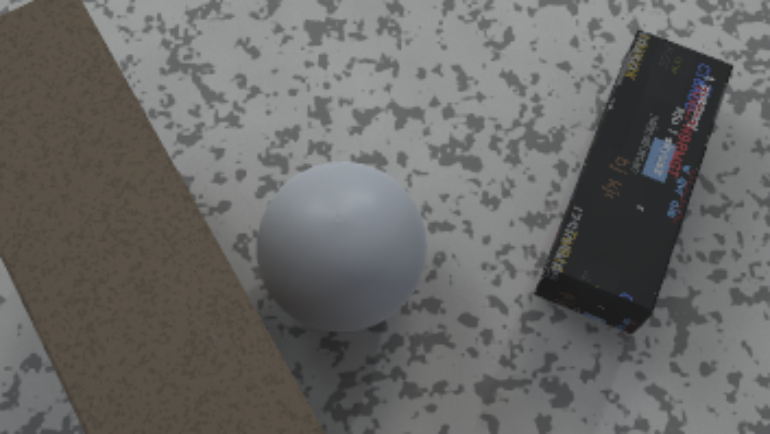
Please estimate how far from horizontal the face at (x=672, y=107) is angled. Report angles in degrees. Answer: 0 degrees.
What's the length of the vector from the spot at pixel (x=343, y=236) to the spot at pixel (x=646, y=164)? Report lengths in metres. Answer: 0.085 m.
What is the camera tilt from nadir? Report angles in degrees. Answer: 19 degrees.
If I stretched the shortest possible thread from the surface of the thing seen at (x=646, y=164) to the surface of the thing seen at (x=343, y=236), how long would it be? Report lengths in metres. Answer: 0.031 m.
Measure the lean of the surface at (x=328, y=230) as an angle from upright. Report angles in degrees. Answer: 80 degrees.
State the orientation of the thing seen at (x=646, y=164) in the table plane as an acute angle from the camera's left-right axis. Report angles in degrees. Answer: 66 degrees.
